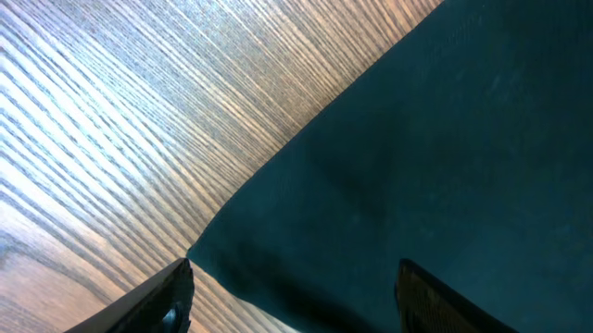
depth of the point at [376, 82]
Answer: approx. 15.2 centimeters
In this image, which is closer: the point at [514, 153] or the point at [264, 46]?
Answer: the point at [264, 46]
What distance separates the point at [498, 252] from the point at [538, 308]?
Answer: approx. 6.3 centimeters
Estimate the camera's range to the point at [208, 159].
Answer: approx. 16.2 centimeters
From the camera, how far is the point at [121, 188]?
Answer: approx. 16.6 centimeters
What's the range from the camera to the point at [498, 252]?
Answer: approx. 19.2 centimeters
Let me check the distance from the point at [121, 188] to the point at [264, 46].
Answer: approx. 10.9 centimeters
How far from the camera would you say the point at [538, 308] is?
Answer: approx. 21.0 centimeters
